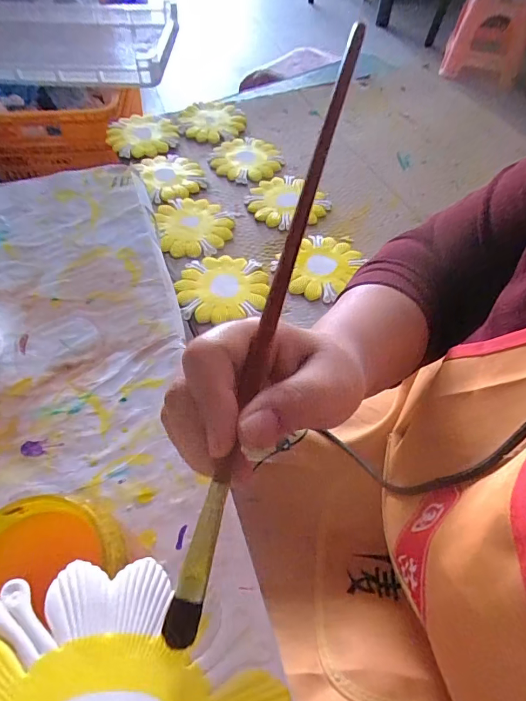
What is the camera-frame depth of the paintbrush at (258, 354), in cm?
18.6
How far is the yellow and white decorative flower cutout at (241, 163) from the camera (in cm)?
76.1
